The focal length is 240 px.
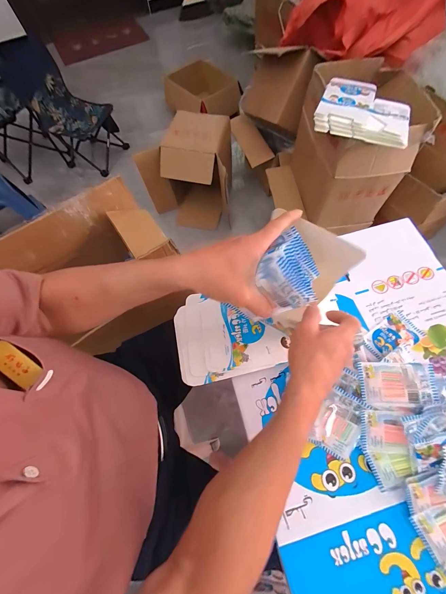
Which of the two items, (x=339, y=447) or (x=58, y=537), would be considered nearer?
(x=58, y=537)

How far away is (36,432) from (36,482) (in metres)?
0.038

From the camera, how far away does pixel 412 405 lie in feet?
1.204

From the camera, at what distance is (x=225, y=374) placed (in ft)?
1.435

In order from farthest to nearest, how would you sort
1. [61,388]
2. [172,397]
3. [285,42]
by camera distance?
[285,42], [172,397], [61,388]

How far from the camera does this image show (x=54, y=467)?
0.221m

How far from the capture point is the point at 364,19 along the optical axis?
0.815m

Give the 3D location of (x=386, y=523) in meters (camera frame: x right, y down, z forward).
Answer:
(0.242, 0.332, 0.362)

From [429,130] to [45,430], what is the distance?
1044mm

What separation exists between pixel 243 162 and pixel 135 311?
1.219 metres

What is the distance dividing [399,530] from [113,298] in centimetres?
52.1

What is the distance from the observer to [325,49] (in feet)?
3.051

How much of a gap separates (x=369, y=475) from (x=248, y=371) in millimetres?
244

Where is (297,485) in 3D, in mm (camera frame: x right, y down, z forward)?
(119, 297, 390)

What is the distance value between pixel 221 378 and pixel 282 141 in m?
1.193

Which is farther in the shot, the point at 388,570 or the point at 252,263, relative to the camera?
the point at 388,570

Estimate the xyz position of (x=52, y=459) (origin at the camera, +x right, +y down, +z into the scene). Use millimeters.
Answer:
(-149, 142, 223)

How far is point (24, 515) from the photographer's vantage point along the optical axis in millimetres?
185

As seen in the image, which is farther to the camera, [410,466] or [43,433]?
[410,466]

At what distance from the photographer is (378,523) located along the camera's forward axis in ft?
1.192

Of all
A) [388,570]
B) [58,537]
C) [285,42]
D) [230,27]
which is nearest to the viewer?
[58,537]

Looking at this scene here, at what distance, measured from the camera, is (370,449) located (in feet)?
1.249

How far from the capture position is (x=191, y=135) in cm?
113.0
